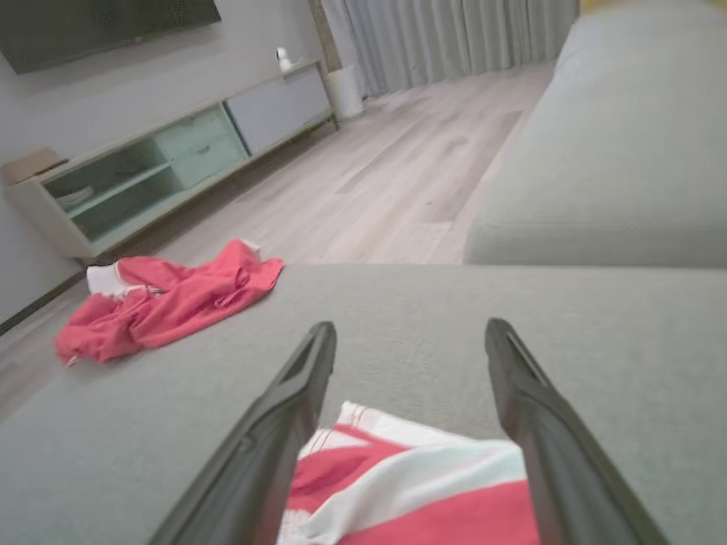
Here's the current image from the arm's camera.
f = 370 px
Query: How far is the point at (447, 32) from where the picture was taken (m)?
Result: 3.24 m
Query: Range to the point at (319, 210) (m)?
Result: 1.74 m
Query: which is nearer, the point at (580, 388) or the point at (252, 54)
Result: The point at (580, 388)
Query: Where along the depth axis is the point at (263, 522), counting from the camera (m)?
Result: 0.06 m
